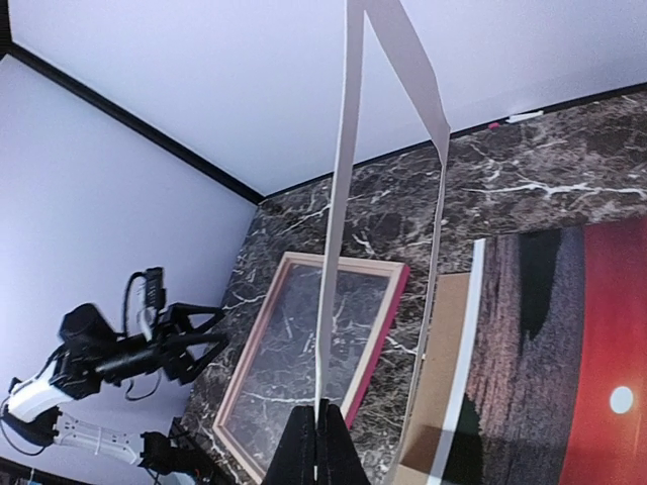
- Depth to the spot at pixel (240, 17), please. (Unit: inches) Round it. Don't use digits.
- nineteen inches
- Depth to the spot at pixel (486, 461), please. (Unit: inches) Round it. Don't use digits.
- eleven inches
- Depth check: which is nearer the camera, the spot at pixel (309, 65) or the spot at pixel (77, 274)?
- the spot at pixel (309, 65)
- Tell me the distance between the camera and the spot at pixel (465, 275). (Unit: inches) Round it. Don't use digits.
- seventeen inches
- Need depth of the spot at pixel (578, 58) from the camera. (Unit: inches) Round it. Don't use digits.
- thirteen inches
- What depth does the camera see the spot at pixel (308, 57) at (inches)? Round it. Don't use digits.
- twenty-one inches
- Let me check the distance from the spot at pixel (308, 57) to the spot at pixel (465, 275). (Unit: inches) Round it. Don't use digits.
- seventeen inches
